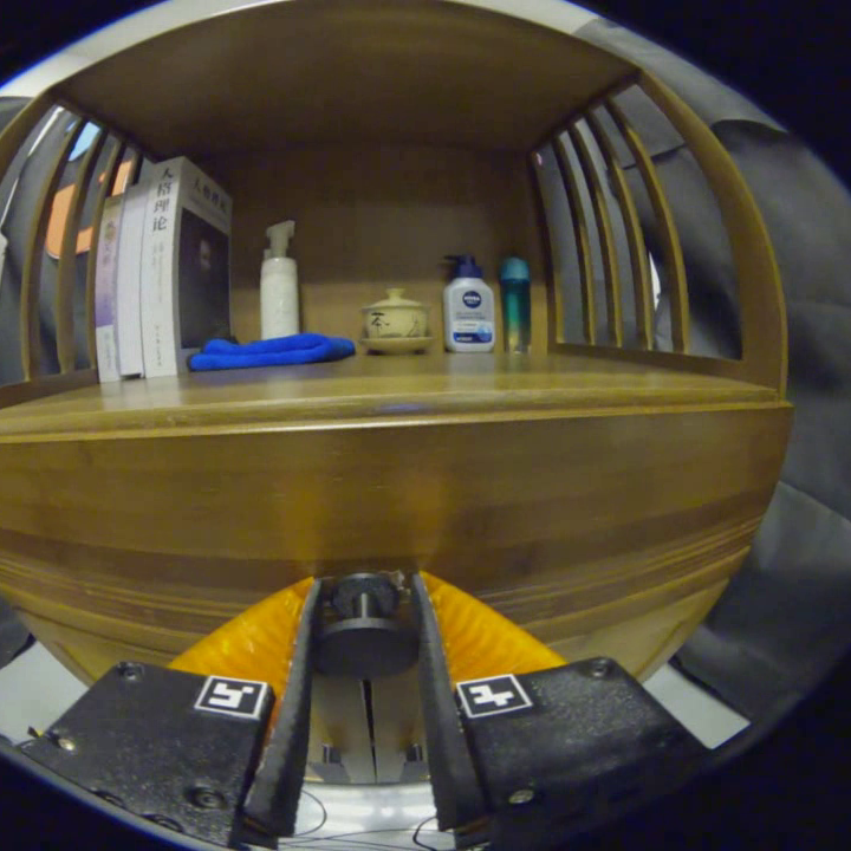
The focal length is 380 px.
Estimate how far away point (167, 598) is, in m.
0.13
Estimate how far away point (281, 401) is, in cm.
12.5
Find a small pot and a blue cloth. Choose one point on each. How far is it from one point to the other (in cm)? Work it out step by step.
Small pot: at (395, 317), depth ≈ 38.4 cm
Blue cloth: at (306, 346), depth ≈ 33.1 cm
Difference in the image plane ≈ 9.7 cm
Depth difference = 38.4 − 33.1 = 5.3 cm
Straight-line distance = √(difference in the image plane² + depth difference²) = √(9.7² + 5.3²) = 11.1 cm
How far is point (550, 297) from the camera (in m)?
0.44
